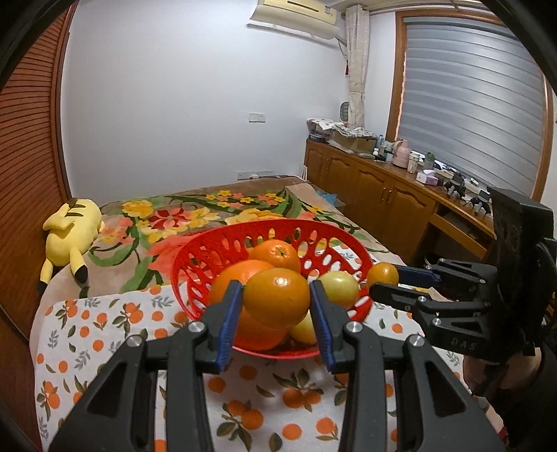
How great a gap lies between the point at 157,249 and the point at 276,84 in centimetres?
185.9

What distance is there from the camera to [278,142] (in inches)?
83.78

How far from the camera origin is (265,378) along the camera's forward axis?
211 millimetres

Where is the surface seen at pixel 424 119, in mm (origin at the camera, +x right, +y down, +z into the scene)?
(1286, -969, 1354)

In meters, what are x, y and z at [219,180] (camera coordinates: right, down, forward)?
(-0.585, -0.508, 2.088)

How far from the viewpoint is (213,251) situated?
310 millimetres

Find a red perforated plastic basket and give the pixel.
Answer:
(334, 236)

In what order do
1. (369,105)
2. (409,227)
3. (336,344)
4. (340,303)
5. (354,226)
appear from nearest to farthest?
1. (336,344)
2. (340,303)
3. (354,226)
4. (409,227)
5. (369,105)

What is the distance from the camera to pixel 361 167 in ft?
5.26

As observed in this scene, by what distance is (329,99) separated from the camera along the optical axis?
2.05 m

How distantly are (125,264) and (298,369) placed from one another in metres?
0.78

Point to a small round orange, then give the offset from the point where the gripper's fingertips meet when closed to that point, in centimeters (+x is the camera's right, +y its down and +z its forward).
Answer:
(277, 296), offset (0.0, -0.2, -2.6)

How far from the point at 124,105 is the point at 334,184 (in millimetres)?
2092

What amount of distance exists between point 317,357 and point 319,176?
207.2cm

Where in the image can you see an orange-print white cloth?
(104, 330)

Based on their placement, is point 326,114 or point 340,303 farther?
point 326,114

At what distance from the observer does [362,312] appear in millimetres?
210

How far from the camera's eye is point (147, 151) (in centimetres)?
159.7

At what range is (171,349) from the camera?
0.204 ft

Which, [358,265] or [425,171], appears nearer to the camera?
[358,265]
